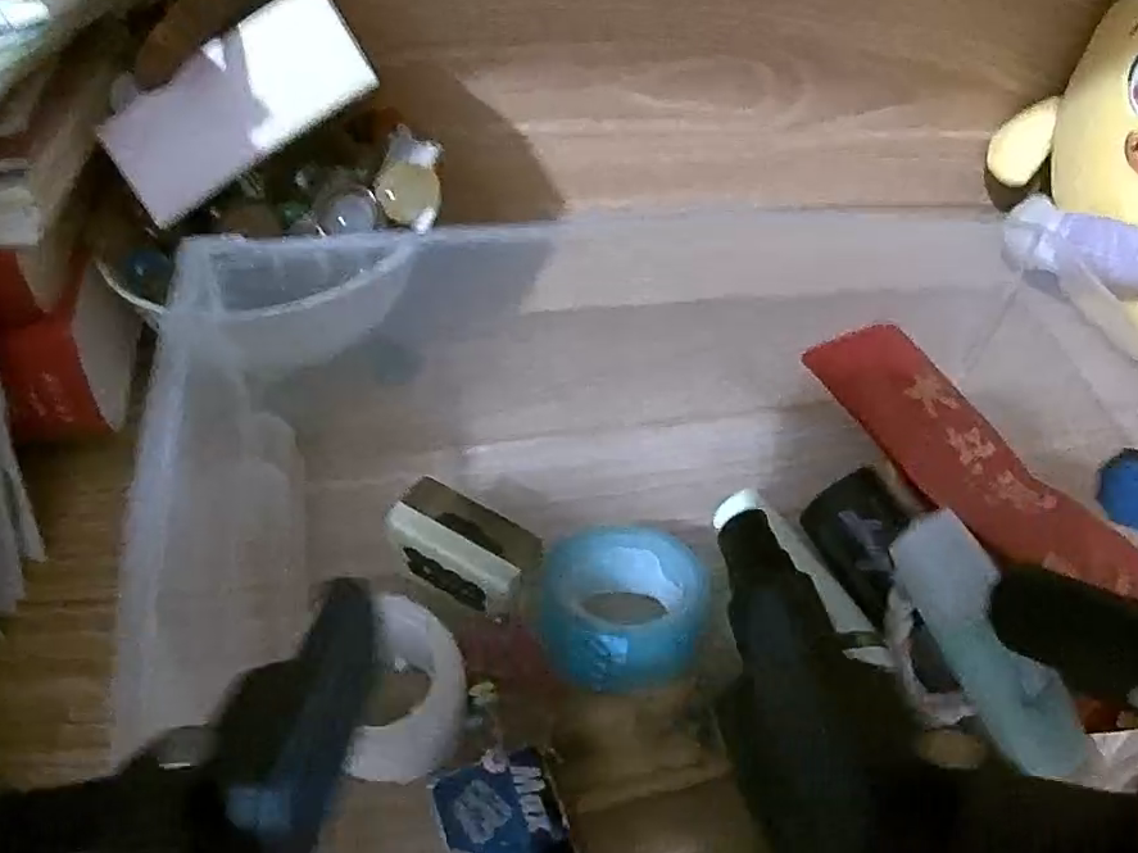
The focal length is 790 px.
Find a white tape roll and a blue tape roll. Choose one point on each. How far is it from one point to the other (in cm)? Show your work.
White tape roll: at (402, 749), depth ≈ 14.4 cm
Blue tape roll: at (608, 656), depth ≈ 16.4 cm
Difference in the image plane ≈ 4.4 cm
Depth difference = 16.4 - 14.4 = 2.0 cm
Distance = √(difference in the image plane² + depth difference²) = √(4.4² + 2.0²) = 4.8 cm
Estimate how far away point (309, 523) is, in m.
0.207
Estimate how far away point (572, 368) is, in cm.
21.9
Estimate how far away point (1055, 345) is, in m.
0.224
